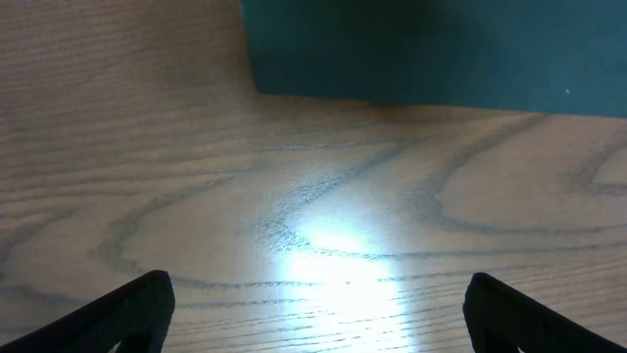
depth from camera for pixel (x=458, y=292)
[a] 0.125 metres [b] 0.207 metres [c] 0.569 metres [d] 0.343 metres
b
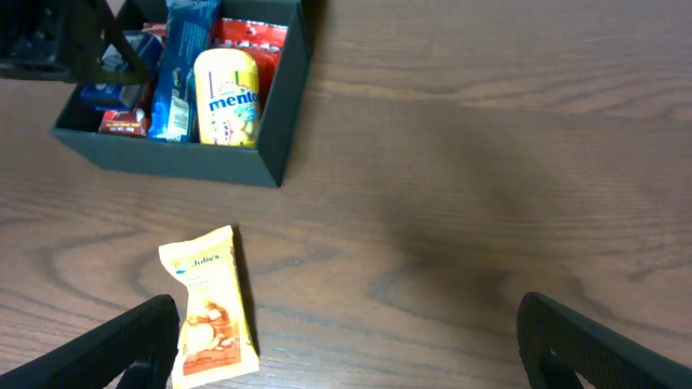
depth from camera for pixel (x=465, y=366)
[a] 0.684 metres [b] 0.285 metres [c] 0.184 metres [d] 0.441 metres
b
